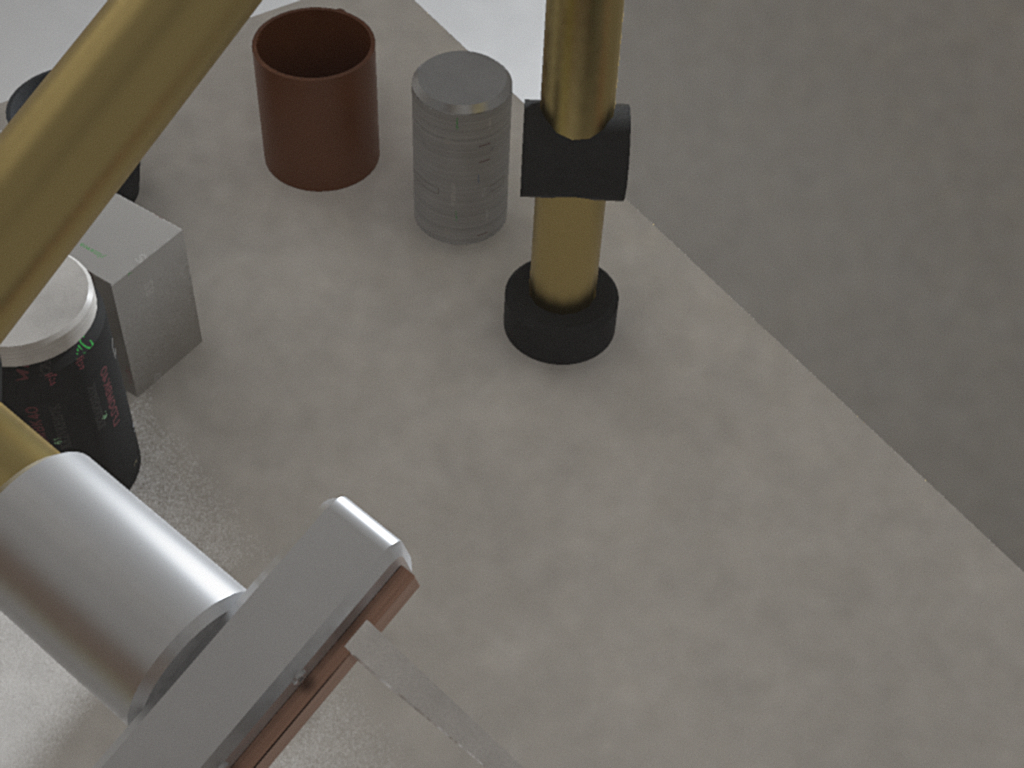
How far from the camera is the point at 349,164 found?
106.2 cm

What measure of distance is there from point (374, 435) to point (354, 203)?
0.216 metres

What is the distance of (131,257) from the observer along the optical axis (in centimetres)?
87.8

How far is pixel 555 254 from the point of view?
0.913 meters

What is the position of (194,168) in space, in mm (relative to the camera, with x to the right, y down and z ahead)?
(-232, -157, 1084)

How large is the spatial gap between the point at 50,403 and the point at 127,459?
88 millimetres

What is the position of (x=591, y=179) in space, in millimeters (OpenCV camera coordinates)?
(46, -118, 857)

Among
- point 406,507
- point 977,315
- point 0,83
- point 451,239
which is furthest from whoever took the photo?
point 0,83

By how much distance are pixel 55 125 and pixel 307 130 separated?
529 millimetres

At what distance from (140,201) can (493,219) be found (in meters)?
0.254

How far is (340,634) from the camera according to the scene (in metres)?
0.448

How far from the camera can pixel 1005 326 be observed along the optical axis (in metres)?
1.195

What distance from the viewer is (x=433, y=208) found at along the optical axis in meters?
1.017

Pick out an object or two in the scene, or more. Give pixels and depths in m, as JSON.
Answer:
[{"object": "mug", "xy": [317, 113], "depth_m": 1.019}]

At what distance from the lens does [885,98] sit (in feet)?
3.946

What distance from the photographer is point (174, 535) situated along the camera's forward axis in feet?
1.514

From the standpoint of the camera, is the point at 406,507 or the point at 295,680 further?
the point at 406,507

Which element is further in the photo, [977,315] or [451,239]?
[977,315]
